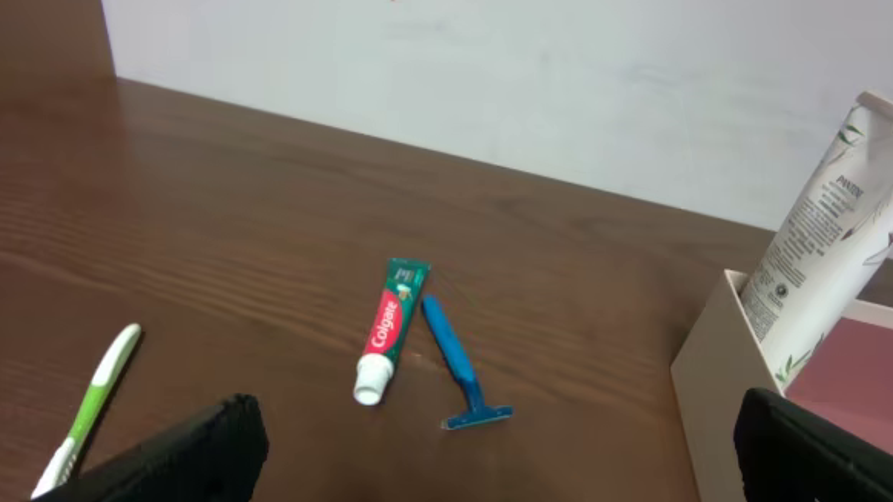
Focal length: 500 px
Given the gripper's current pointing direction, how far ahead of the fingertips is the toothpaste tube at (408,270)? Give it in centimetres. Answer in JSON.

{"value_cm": 26.8}

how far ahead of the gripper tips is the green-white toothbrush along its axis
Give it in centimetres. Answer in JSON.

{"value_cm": 15.5}

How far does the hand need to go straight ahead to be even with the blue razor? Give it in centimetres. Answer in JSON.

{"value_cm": 14.8}

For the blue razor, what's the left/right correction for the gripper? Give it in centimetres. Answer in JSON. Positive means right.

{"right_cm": -0.4}

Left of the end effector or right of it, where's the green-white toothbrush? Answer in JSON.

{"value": "left"}

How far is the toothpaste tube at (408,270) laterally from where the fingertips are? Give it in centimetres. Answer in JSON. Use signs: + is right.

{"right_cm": -6.3}

